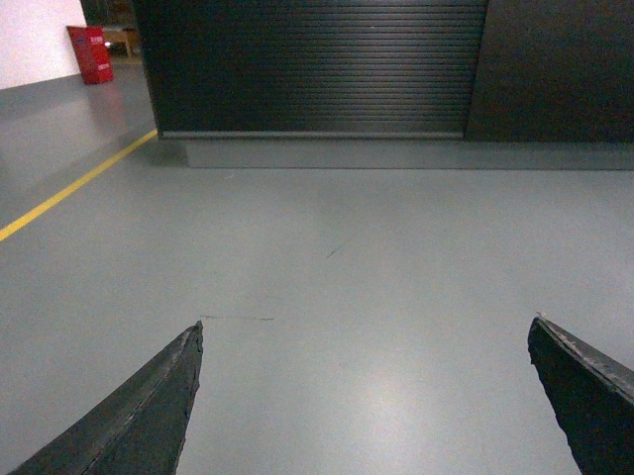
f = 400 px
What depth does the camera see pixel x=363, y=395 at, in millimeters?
788
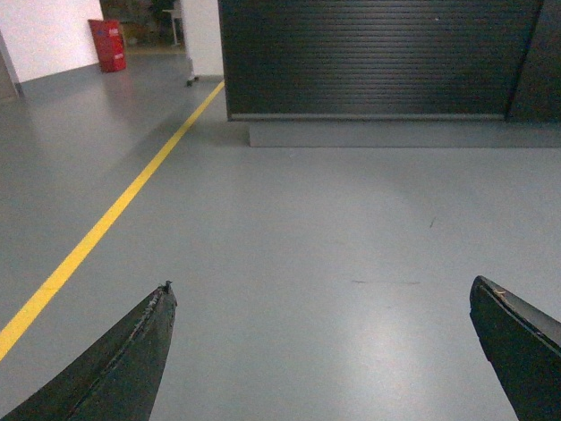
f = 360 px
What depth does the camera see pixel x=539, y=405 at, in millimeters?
74
